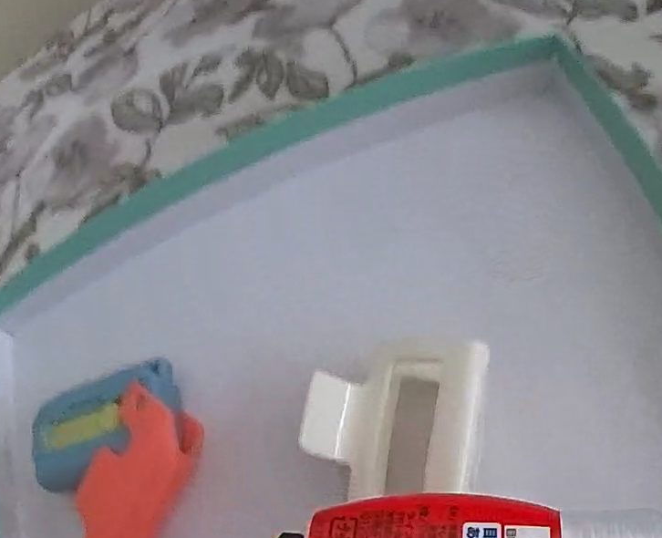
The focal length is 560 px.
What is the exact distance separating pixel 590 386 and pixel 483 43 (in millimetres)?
175

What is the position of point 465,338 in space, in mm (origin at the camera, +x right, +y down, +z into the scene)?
(45, 23, 182)

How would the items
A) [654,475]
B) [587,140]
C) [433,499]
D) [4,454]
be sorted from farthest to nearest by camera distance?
[4,454] > [587,140] > [654,475] > [433,499]

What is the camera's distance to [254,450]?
0.621 ft

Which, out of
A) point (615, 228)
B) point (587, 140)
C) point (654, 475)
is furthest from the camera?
point (587, 140)

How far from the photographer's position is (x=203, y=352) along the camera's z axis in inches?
8.49

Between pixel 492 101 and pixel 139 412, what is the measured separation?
0.183 meters

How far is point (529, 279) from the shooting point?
185 mm

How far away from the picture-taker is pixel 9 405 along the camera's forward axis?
0.246 metres

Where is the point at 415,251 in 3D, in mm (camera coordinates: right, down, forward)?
(31, -7, 205)

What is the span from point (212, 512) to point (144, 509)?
0.083 feet

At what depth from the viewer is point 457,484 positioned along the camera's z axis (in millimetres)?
130

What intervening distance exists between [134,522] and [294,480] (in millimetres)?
60

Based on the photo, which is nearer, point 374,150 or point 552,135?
point 552,135

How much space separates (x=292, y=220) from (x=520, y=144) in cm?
9.6

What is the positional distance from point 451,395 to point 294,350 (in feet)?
0.245

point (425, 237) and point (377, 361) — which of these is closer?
point (377, 361)

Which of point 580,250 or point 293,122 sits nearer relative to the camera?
point 580,250

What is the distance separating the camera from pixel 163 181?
8.93 inches

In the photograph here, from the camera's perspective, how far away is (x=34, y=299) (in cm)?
25.3

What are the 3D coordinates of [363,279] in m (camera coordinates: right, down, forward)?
(0.012, 0.004, 0.206)

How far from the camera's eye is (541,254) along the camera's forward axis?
7.39 inches

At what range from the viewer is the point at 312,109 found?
21.7 centimetres
